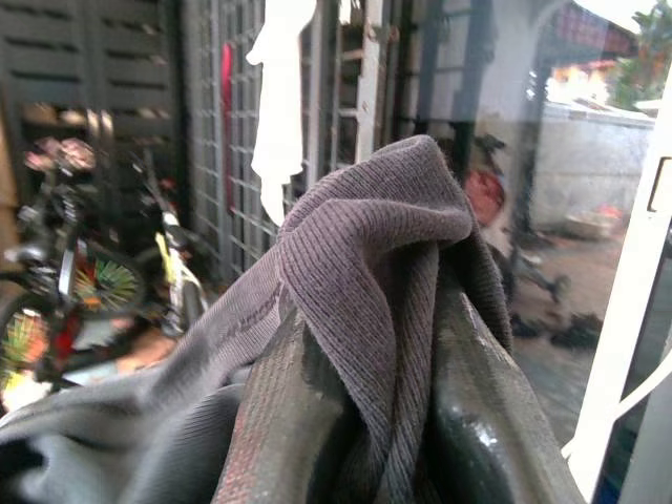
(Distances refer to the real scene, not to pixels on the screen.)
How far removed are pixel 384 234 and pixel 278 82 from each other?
1.160 m

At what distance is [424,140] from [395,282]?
0.111ft

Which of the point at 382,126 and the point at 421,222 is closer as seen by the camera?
the point at 421,222

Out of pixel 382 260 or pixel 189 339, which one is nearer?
pixel 382 260

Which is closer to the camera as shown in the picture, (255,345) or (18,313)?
(255,345)

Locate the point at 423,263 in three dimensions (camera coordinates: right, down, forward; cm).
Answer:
(1.4, 0.3, 7.1)

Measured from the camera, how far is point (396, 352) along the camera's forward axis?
0.205 ft

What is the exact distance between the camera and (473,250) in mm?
86

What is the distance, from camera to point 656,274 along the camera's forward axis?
0.558 metres

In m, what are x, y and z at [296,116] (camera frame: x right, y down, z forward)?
(-0.107, -0.351, 1.143)

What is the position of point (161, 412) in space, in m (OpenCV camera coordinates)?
(-0.046, 0.044, 0.112)

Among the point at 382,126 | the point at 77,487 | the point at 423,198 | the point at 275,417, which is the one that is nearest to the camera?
the point at 275,417

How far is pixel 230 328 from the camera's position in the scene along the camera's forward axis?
0.114m

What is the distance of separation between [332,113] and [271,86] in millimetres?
216

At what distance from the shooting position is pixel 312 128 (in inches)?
43.48

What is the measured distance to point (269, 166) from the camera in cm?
126.0

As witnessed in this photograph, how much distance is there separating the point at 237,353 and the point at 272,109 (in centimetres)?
115.8

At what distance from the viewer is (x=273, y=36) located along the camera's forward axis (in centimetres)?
108.8

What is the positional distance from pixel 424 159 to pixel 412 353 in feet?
0.125

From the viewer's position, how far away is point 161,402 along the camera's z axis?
0.375ft

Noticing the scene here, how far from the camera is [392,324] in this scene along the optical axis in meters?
0.065

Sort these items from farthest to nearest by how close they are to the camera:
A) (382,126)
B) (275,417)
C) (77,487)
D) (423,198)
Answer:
1. (382,126)
2. (77,487)
3. (423,198)
4. (275,417)

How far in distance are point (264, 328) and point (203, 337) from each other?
2.7 centimetres
